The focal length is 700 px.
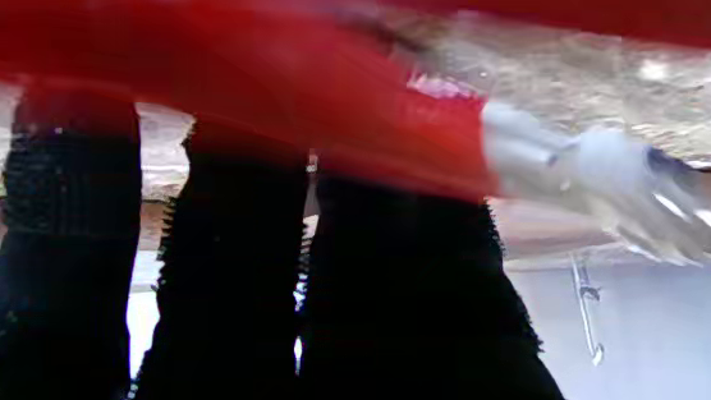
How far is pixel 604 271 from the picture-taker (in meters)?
1.016

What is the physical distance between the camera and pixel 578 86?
166 millimetres

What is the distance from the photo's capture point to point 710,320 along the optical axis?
1.097 meters

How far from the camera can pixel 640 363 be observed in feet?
3.316

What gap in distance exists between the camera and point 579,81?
16.4cm

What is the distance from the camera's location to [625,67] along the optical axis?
0.493 feet

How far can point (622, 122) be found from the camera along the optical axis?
20.8cm
